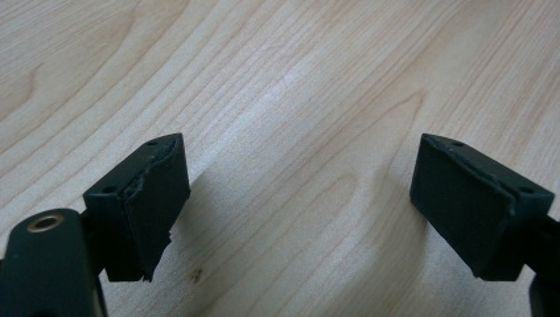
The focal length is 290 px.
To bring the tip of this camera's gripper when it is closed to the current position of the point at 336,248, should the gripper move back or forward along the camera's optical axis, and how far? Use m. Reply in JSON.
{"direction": "back", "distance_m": 0.020}

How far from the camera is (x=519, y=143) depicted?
0.355 ft

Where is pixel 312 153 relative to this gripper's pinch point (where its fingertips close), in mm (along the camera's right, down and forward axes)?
(2, -8, -6)

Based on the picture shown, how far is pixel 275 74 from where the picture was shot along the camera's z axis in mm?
121

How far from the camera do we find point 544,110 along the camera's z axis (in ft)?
0.376

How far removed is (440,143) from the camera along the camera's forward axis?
0.264 ft

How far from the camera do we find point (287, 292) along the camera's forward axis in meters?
0.087

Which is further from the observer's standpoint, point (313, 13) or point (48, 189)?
point (313, 13)

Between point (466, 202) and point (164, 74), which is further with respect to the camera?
point (164, 74)

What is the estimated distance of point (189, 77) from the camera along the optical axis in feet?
0.394

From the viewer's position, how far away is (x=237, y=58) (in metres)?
0.124

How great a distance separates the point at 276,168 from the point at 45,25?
12.9cm

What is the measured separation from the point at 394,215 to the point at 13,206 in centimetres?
13.0

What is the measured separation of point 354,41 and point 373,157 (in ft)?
0.189

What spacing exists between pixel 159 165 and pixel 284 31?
0.295 feet

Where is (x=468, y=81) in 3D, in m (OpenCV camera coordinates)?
(0.080, -0.033, 0.120)

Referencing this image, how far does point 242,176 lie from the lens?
0.336 feet

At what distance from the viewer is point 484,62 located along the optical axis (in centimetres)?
12.5

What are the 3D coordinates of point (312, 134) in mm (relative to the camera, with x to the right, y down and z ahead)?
(13, -9, 109)

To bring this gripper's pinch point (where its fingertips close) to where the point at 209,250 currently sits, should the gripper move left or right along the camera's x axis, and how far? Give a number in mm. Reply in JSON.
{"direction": "left", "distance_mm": 33}

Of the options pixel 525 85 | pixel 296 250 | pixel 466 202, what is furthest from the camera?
pixel 525 85

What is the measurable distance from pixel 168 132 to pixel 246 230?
0.048 meters

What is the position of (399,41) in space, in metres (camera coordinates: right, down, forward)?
(0.055, -0.053, 0.130)

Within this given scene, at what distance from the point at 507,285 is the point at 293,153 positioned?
0.259 ft

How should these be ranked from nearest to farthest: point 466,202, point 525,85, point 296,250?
point 466,202
point 296,250
point 525,85

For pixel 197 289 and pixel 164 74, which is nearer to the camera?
pixel 197 289

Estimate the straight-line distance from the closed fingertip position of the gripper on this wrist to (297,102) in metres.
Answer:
0.029
